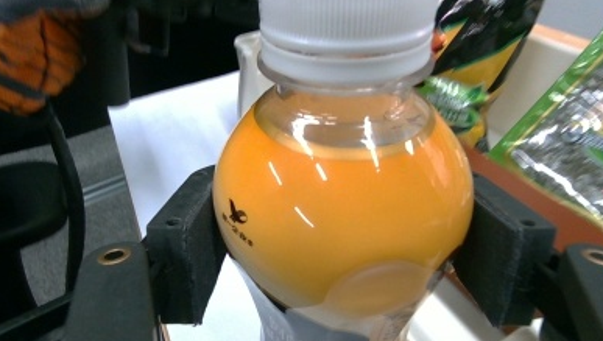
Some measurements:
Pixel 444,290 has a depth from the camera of 192 millimetres.
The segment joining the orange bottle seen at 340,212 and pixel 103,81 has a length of 222 millimetres.
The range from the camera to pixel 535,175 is 215 millimetres.
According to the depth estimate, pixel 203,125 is 331 millimetres from the camera.
